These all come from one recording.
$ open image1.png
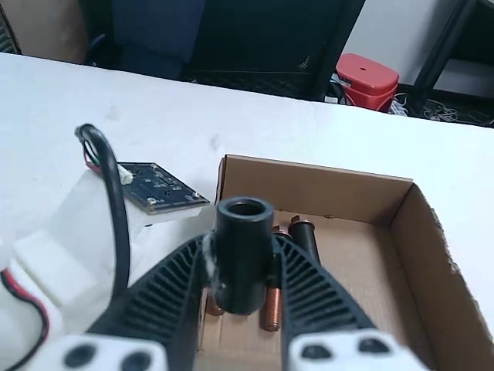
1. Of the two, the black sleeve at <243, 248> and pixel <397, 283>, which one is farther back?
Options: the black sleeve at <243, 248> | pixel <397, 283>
pixel <397, 283>
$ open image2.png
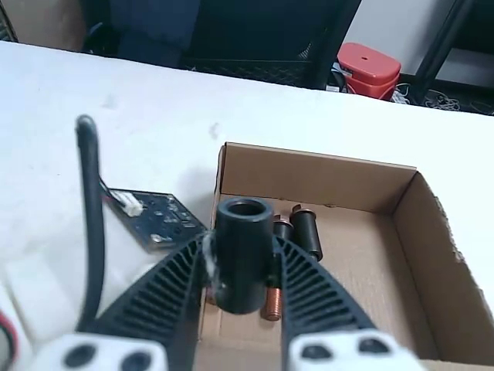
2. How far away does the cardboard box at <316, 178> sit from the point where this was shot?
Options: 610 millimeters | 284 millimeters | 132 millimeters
284 millimeters
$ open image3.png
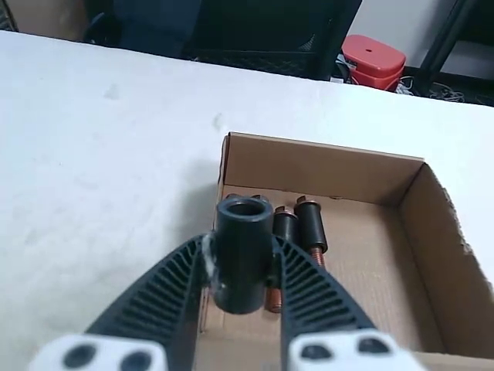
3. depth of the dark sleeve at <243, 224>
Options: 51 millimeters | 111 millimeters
111 millimeters
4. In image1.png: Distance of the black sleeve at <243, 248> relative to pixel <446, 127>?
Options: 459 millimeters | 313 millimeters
459 millimeters
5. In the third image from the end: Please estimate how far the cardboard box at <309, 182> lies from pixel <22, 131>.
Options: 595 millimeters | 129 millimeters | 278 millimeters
278 millimeters
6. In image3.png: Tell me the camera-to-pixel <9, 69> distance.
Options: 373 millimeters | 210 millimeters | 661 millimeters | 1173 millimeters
373 millimeters
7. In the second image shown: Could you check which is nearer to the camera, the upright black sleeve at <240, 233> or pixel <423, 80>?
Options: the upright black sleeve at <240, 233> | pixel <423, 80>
the upright black sleeve at <240, 233>
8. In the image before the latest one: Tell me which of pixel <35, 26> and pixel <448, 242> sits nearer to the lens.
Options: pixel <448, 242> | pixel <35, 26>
pixel <448, 242>
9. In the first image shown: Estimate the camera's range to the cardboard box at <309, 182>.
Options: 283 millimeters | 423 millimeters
283 millimeters
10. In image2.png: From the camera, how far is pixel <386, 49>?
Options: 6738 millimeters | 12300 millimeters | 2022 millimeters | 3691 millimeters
2022 millimeters
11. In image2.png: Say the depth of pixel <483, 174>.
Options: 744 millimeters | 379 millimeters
379 millimeters
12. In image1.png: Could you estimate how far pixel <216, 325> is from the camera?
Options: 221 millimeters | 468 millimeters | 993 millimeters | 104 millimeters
221 millimeters
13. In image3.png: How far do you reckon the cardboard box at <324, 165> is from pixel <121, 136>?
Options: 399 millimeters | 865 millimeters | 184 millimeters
184 millimeters
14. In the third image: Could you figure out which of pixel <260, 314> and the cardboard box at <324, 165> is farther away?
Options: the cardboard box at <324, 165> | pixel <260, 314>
the cardboard box at <324, 165>
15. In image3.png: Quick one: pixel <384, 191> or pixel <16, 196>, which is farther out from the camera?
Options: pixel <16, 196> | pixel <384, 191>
pixel <384, 191>
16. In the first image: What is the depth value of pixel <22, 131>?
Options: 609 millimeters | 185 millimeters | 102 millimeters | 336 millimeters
336 millimeters
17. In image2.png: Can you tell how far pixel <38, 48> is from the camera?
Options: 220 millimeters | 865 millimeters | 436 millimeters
436 millimeters
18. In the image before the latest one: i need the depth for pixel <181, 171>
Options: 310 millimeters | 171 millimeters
310 millimeters
